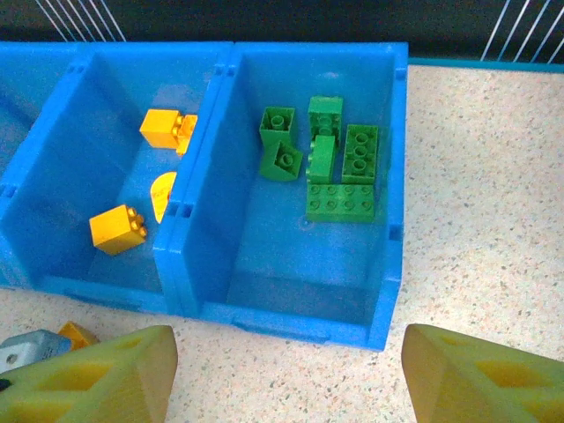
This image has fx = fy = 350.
[request] How wide should I open the fingers to get around the yellow brick located at (159, 128) in cm? Number only.
[reply] 4.4
[request] How wide should I open the fingers to get around the yellow lego located at (118, 231) in cm? Number only.
[reply] 5.1
[request] Guess how far the yellow lego located at (118, 231) is from the lens. (Unit: cm) Number only.
[reply] 33.4
[request] What distance is the yellow brick located at (159, 128) from the camera at in cm? Number only.
[reply] 38.4
